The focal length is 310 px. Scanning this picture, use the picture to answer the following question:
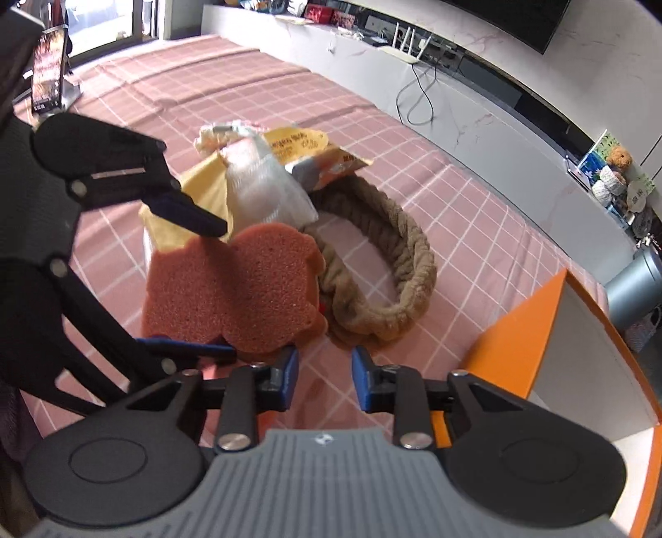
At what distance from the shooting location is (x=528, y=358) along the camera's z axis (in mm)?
130

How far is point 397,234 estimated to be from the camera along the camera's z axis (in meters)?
0.265

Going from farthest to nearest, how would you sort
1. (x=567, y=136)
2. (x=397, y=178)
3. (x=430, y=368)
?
(x=567, y=136) → (x=397, y=178) → (x=430, y=368)

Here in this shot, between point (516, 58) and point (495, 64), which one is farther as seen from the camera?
point (495, 64)

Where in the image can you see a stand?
(70, 94)

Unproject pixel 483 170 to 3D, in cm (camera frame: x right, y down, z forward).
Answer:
(71.3, -49.8, 122.1)

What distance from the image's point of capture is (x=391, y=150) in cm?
40.6

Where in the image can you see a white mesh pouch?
(265,190)

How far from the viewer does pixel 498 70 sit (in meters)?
1.090

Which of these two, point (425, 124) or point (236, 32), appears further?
point (236, 32)

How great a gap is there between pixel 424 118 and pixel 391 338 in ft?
4.496

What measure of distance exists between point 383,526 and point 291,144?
0.873ft

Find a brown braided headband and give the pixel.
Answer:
(385,265)

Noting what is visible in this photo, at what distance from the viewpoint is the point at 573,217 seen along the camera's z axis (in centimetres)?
103.0

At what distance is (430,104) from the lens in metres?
1.188

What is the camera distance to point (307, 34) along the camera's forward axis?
1.288m

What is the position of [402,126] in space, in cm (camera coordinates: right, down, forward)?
(12.9, -26.2, 47.1)

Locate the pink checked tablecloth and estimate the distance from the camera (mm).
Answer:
(207, 83), 423 mm

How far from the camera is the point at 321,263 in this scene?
170 mm

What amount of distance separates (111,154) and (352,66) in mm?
1556

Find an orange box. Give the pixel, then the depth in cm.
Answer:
(517, 331), 17.4 cm

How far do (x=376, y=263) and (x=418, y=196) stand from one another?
135 millimetres
